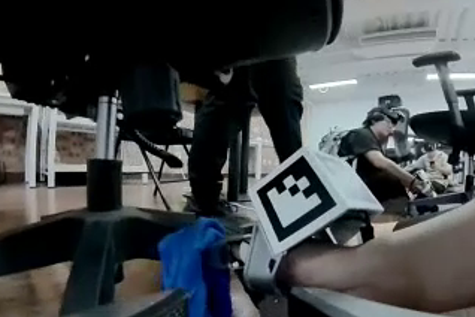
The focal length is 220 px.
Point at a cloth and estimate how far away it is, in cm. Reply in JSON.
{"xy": [197, 268], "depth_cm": 24.2}
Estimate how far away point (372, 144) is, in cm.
126.4
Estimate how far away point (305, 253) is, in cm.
16.7
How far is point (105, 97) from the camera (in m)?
0.285
